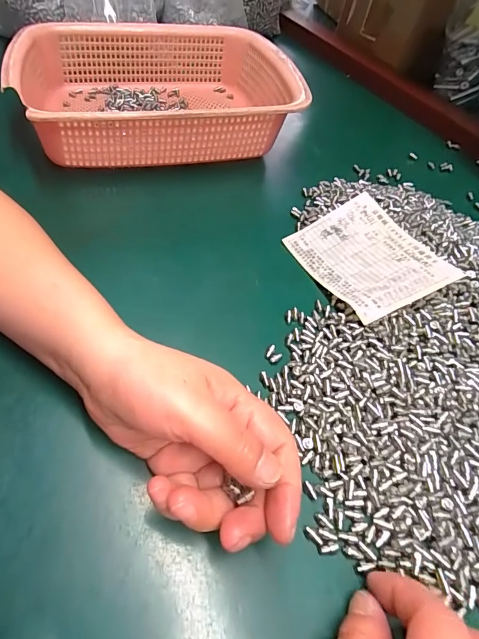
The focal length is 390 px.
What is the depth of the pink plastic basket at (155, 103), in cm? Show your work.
Edges: (0, 90), (309, 90)
Real span ≈ 35.1 cm
Span in the image = 309 - 0 = 309 px
Depth = focal length * real span / span in the image = 390 * 35.1 / 309 = 44.3 cm
